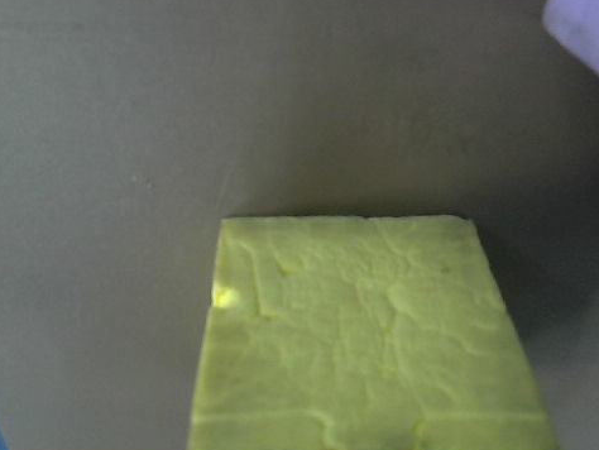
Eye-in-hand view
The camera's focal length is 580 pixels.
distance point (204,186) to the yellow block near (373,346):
57 millimeters
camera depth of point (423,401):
94 millimeters
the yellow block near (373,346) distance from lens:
103 millimeters
